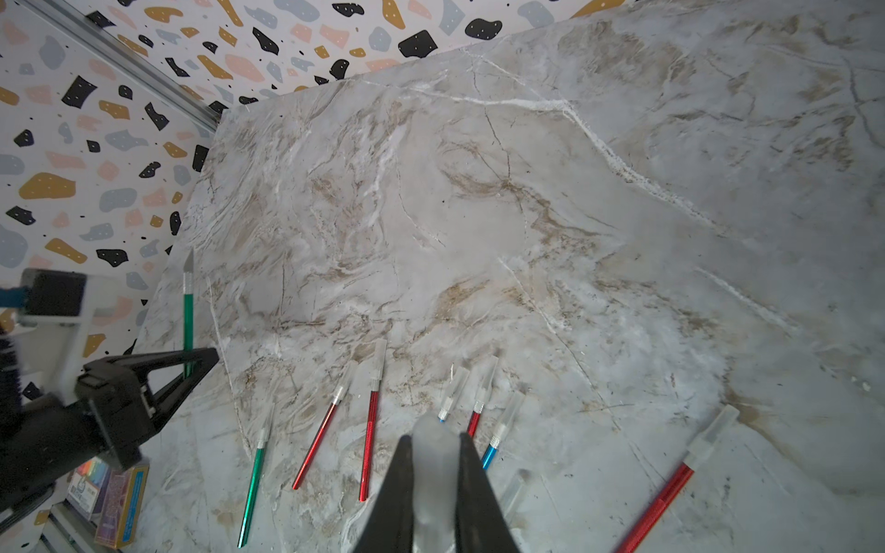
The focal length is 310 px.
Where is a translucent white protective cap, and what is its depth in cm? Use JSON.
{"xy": [702, 446], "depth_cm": 21.0}
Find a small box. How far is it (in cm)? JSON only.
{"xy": [115, 534], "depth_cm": 41.8}
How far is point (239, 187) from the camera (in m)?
0.556
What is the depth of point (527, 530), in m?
0.244
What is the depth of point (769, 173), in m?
0.243
